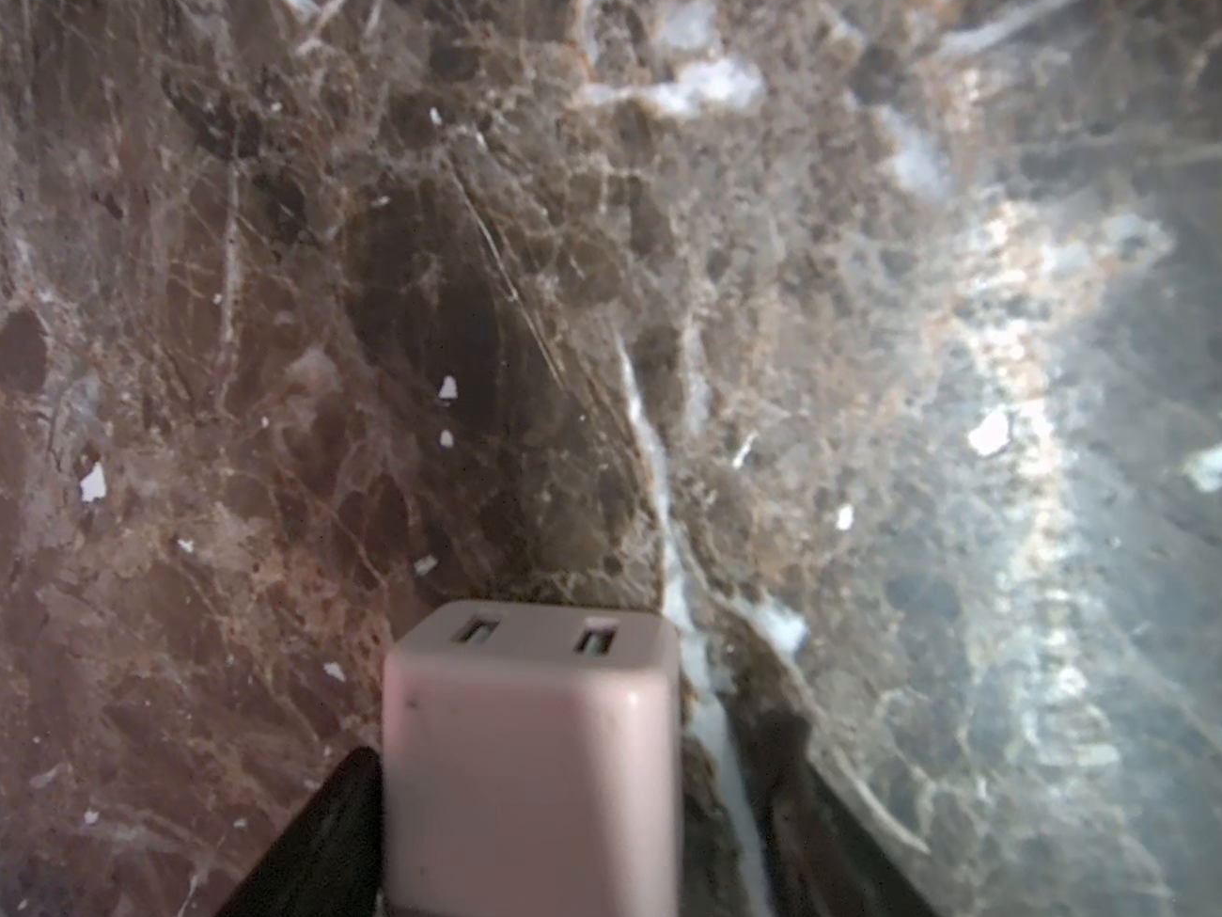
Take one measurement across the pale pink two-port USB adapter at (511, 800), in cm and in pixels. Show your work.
Actual span ≈ 4.0 cm
Opposite edges: (383, 800), (681, 800)
Apparent span = 681 − 383 = 298 px
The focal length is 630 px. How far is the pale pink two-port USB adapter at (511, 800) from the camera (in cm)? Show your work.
Distance from the camera = focal length × actual span ÷ apparent span = 630 × 4.0 ÷ 298 = 8.5 cm
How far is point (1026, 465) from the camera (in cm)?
8.9
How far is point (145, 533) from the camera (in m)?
0.126
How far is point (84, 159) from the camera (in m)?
0.123
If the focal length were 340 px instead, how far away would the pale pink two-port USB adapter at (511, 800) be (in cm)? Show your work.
Distance from the camera = focal length × actual span ÷ apparent span = 340 × 4.0 ÷ 298 = 4.6 cm
